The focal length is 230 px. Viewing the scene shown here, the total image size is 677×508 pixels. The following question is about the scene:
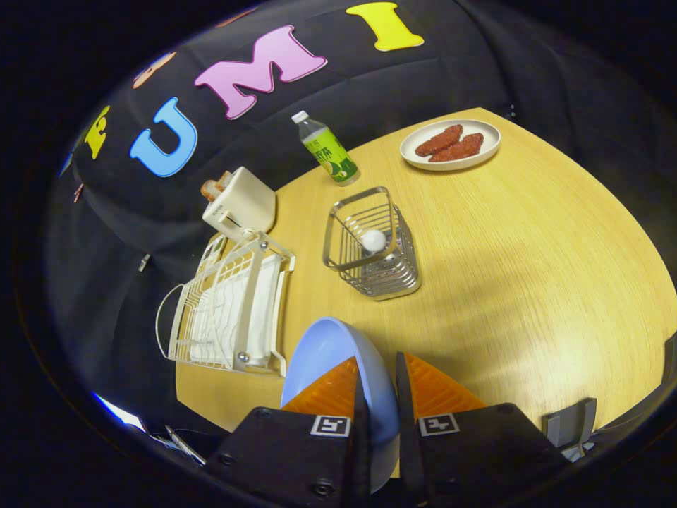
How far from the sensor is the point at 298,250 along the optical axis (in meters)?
0.438

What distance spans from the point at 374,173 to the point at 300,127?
0.619 ft

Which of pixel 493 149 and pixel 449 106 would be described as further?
pixel 449 106

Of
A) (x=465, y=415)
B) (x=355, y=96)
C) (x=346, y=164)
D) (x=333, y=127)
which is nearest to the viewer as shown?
(x=465, y=415)

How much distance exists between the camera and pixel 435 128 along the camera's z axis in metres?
0.399

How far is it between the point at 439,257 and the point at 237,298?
15.81 inches

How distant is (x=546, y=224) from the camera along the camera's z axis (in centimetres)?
18.6

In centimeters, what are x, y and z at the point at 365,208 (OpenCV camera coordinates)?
(4.3, -8.7, 37.4)

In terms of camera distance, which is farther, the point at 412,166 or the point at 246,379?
the point at 412,166

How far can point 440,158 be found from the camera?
33.3 cm

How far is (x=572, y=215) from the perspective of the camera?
16.5cm

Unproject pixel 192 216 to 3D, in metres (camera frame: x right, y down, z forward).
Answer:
(-0.627, -0.183, 0.817)

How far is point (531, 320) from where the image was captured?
0.150 meters

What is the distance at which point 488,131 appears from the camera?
12.36 inches

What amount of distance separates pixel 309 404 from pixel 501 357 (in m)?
0.177

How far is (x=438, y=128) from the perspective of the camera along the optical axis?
0.397 meters

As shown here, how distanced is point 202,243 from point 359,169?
0.838 m
